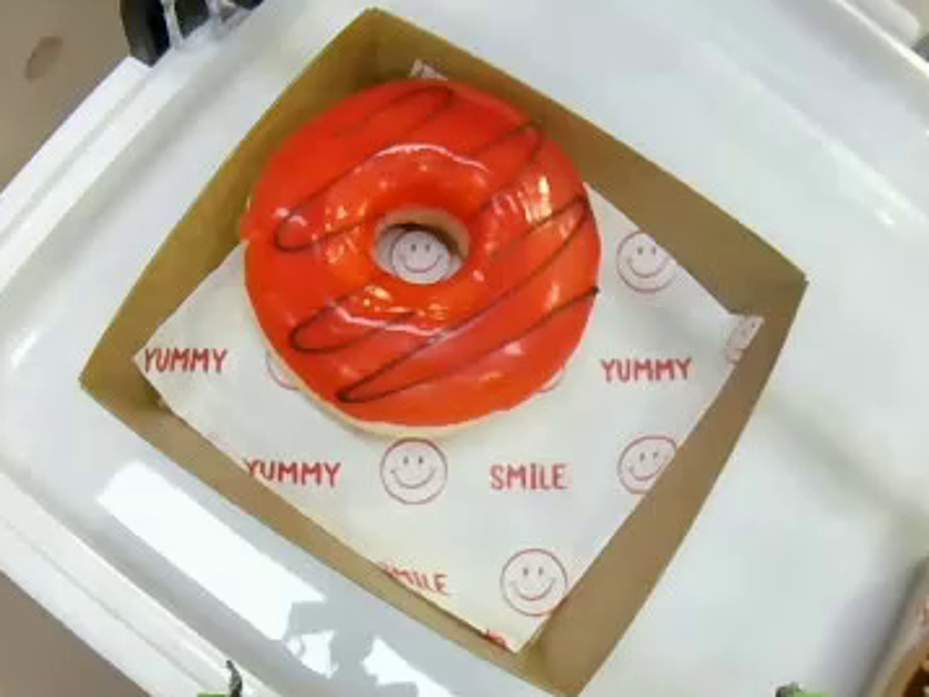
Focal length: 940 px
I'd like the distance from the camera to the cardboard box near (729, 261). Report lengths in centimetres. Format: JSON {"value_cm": 24.5}
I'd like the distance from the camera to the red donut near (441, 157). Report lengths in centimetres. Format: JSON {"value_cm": 22.4}
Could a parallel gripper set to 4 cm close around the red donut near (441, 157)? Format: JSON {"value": false}
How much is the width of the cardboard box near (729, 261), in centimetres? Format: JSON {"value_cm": 14.7}
